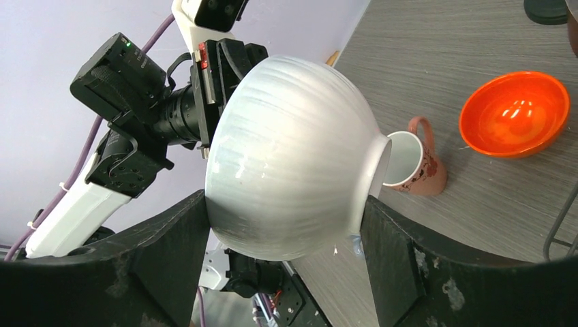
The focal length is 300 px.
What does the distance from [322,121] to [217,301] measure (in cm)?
82.6

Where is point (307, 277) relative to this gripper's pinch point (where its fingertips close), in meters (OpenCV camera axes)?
(0.038, 0.216, 0.455)

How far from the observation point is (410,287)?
0.277 ft

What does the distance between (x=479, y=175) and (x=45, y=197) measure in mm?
879

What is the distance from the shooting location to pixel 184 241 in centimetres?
10.8

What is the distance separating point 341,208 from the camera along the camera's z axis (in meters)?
0.134

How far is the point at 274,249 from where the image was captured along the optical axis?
0.133 metres

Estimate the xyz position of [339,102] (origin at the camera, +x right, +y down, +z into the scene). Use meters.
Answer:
(0.022, -0.028, 0.132)

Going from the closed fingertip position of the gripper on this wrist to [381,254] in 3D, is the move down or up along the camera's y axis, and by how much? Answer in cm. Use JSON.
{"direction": "down", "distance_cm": 1.7}

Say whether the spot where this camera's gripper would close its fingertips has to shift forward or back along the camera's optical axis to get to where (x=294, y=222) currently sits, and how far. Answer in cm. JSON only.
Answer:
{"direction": "back", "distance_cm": 2.3}

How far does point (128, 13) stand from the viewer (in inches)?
23.87

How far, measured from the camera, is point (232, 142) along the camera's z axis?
0.124 metres

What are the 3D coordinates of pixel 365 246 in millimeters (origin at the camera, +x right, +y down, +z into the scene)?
(34, 38, 134)

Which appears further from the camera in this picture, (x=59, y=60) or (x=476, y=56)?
(x=59, y=60)

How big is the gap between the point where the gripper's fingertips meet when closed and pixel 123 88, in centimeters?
20.3

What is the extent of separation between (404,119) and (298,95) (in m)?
0.469

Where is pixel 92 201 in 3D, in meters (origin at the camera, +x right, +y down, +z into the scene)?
(-0.233, 0.043, 0.343)

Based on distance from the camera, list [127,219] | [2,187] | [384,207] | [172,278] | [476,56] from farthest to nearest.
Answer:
[127,219] → [2,187] → [476,56] → [384,207] → [172,278]

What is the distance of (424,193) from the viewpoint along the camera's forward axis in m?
0.431

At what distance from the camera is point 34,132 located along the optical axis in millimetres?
617

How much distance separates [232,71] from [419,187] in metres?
0.294

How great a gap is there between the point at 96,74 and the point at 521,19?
1.849ft

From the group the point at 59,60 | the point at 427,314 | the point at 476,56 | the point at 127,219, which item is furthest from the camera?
the point at 127,219

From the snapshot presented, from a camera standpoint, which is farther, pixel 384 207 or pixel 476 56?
pixel 476 56

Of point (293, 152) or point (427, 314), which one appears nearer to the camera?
point (427, 314)

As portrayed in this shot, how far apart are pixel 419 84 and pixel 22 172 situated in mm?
847

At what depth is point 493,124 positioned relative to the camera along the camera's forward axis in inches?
15.36
